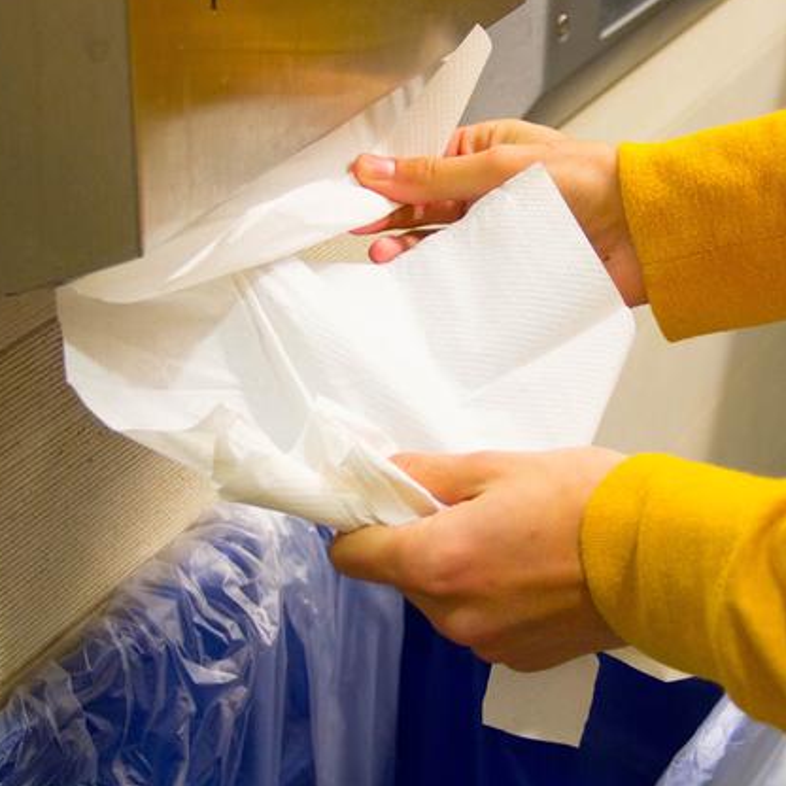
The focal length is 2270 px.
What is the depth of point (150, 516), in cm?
117.9
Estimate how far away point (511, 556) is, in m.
1.031
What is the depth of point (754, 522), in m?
0.993
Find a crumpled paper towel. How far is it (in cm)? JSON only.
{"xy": [358, 341], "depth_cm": 105.8}
